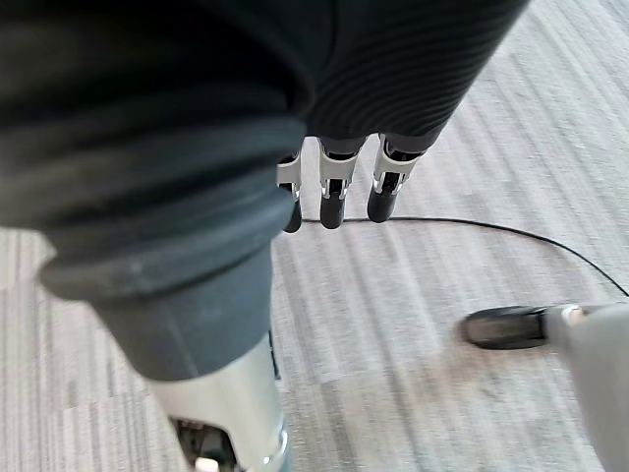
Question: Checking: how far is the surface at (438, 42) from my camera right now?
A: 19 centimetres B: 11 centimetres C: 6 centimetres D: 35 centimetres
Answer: C

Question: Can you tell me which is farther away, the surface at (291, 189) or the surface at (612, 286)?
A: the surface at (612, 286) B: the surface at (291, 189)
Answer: A

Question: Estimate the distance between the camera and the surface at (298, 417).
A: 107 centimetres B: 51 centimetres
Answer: B

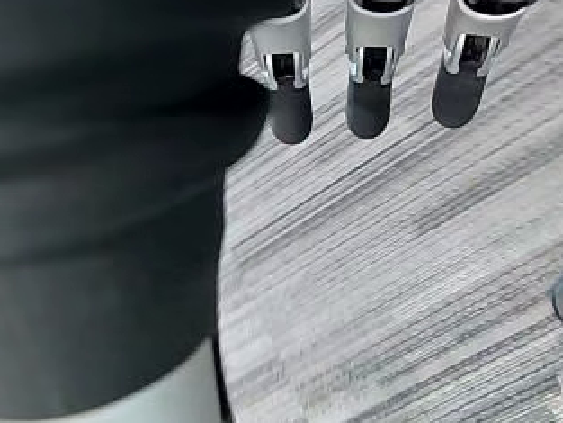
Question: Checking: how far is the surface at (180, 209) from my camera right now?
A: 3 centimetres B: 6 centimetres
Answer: B

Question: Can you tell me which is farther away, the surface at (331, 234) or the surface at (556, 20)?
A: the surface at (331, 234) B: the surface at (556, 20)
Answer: A

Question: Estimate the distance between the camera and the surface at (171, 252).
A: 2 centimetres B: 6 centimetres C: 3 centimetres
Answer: B

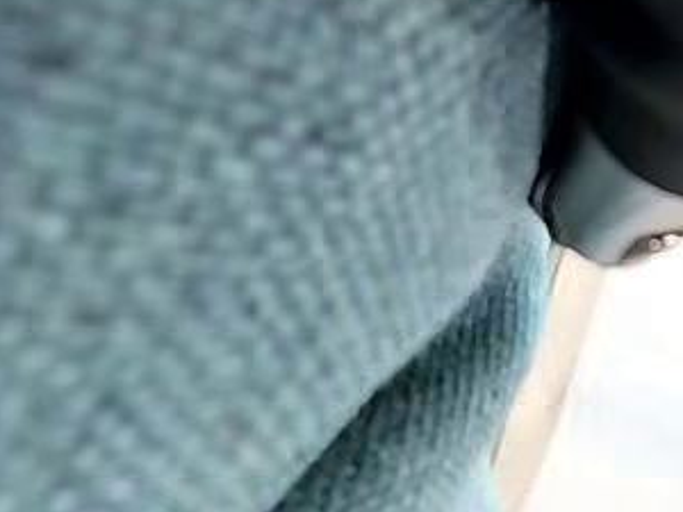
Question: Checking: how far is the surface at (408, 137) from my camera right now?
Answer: 6 centimetres.

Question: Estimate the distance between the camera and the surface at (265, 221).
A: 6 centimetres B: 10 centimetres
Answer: A

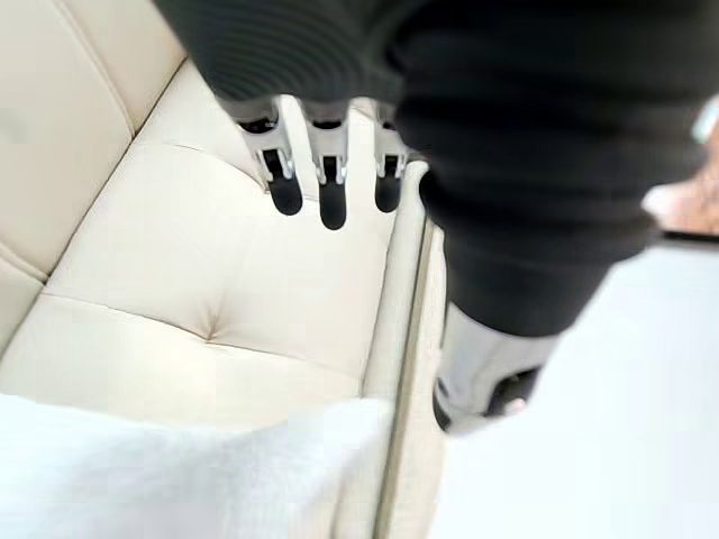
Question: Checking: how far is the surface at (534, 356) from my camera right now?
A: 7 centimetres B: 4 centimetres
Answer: A

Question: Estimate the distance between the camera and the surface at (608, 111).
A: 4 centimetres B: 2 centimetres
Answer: A

